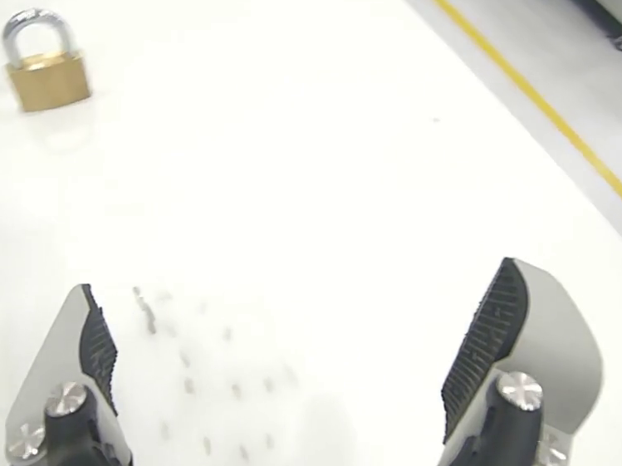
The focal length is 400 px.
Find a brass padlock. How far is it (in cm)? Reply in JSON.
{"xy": [51, 80], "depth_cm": 24.0}
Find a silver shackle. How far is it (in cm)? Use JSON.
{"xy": [33, 16], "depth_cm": 21.8}
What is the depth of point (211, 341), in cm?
21.0
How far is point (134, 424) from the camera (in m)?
0.19
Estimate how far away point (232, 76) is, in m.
0.30
